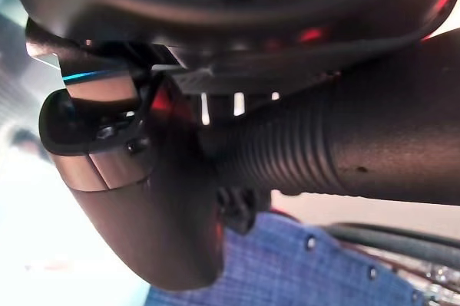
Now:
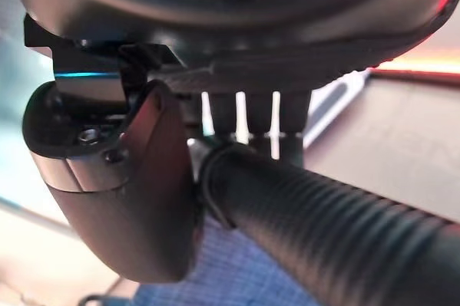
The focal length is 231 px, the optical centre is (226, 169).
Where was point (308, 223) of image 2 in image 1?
[256, 138]
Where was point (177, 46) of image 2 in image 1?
on the gripper
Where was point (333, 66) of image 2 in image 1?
on the gripper
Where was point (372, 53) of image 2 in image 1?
on the gripper
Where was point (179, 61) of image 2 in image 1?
on the gripper
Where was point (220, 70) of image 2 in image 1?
on the gripper
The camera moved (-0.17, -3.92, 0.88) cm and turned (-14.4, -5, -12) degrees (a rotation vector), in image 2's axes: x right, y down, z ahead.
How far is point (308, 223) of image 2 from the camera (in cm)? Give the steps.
Match in image 1: (256, 138)
Lens distortion: small
Corrected for the turn = (256, 138) rotated by (14.4, 5, 12) degrees = (292, 85)
Shift in y = 85 − 223 = -138 px
Pixels from centre = 85 − 169 = -84 px
Depth = (focal length × move down − pixels from centre × move ahead) / shift = (231 × (-3.92) − (-84) × 0.88) / (-138) = (-905.52 − (-73.92)) / (-138) = -831.6 / (-138) = 6.0 cm
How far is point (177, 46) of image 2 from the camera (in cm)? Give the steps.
Match in image 1: it moves with the camera, so can't triangulate
Estimated depth ≈ 5.1 cm
